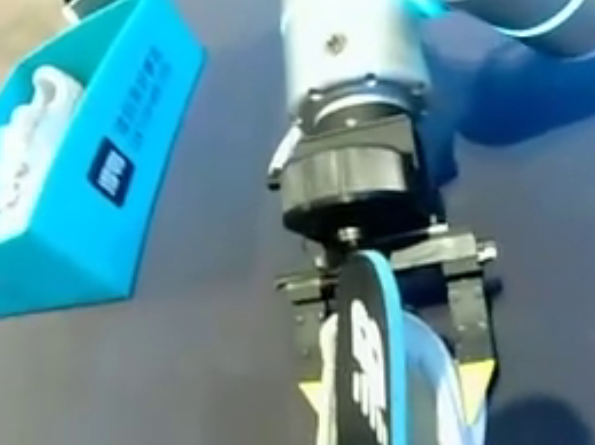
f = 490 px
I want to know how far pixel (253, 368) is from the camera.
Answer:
36.8 centimeters.
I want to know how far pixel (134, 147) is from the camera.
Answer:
50.5 centimeters.
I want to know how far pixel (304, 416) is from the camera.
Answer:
32.9 centimeters.
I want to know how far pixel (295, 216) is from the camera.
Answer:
23.7 centimeters.
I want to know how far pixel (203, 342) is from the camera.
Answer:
40.1 centimeters.
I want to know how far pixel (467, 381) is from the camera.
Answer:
23.9 centimeters.
